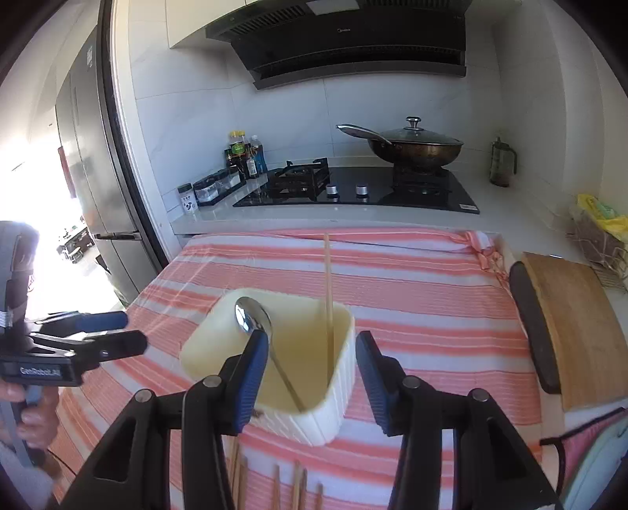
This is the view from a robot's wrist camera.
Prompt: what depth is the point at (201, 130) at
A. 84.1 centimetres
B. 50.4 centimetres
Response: A

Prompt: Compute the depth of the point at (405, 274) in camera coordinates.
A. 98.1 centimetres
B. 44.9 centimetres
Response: B

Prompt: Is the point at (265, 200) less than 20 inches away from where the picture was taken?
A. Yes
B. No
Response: B

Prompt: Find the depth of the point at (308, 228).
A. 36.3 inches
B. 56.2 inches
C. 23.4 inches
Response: C

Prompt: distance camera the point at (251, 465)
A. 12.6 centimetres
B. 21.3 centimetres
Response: B

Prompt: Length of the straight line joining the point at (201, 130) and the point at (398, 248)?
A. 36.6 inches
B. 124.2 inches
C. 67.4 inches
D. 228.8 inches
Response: A

